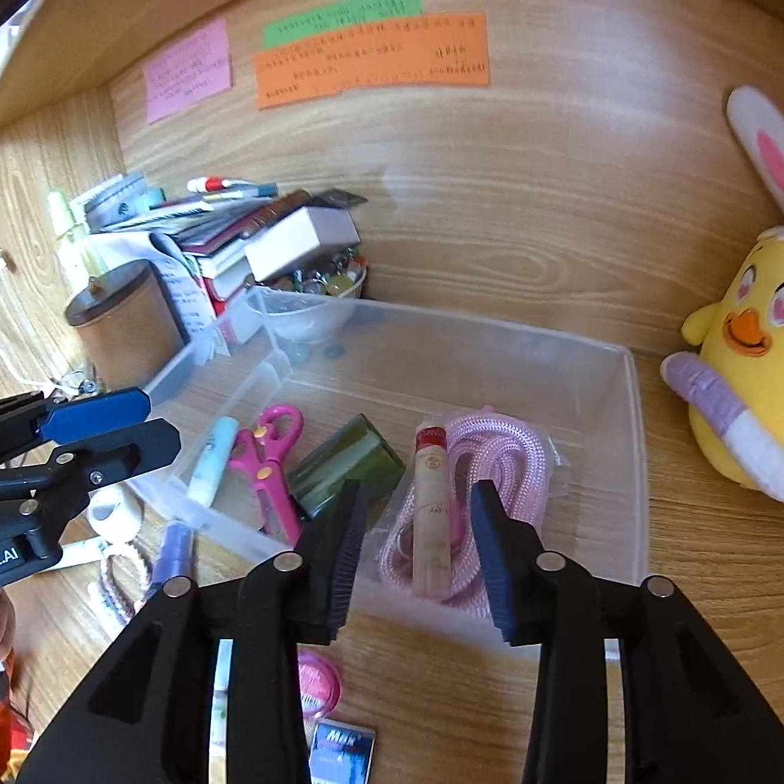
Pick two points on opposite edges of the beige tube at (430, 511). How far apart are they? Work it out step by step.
True span ~ 1.6 cm
Opposite edges: (413, 511), (451, 512)
Span in pixels = sqrt((451 - 413)**2 + (512 - 511)**2) = 38 px
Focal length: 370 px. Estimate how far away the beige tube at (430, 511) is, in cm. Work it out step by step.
Depth = focal length * true span / span in pixels = 370 * 1.6 / 38 = 15.6 cm
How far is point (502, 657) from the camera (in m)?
0.144
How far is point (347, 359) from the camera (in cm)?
26.7
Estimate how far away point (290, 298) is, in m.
0.242
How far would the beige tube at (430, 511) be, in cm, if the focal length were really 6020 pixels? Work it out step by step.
Depth = focal length * true span / span in pixels = 6020 * 1.6 / 38 = 253.5 cm
